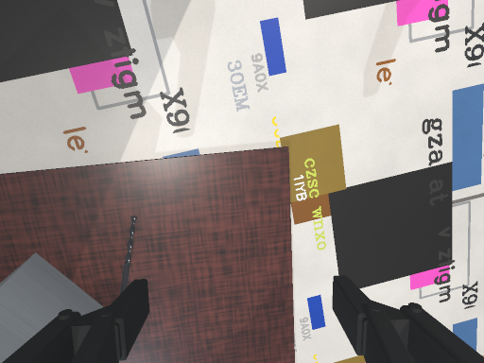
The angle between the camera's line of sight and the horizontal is 72°.
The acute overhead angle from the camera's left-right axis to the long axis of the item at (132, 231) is 77°.
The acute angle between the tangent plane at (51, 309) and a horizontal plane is 90°.
